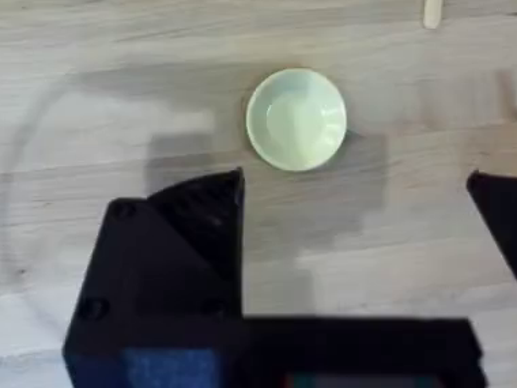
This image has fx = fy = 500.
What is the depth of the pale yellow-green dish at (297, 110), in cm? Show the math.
True size ≈ 8.0 cm
Edges: (296, 68), (296, 170)
Size in pixels = 170 - 68 = 102 px
Depth = focal length * true size / size in pixels = 500 * 8.0 / 102 = 39.2 cm
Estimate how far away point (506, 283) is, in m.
0.43
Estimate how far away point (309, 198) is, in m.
0.40
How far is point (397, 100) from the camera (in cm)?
40.7
